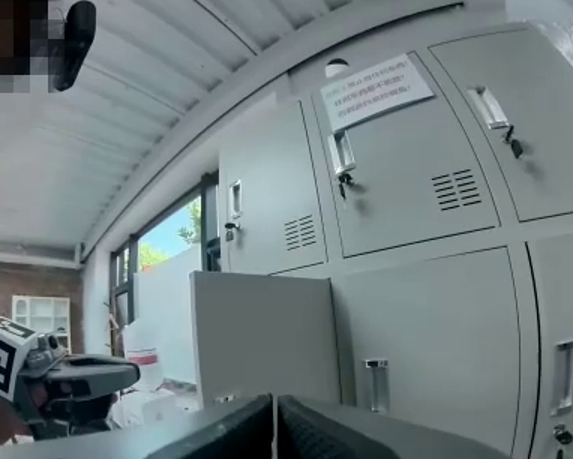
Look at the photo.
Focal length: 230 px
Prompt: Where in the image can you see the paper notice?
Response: column 375, row 84

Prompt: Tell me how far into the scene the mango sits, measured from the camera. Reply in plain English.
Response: I don't see the mango anywhere in the frame.

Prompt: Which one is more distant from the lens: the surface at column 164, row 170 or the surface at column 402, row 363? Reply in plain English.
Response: It would be the surface at column 164, row 170.

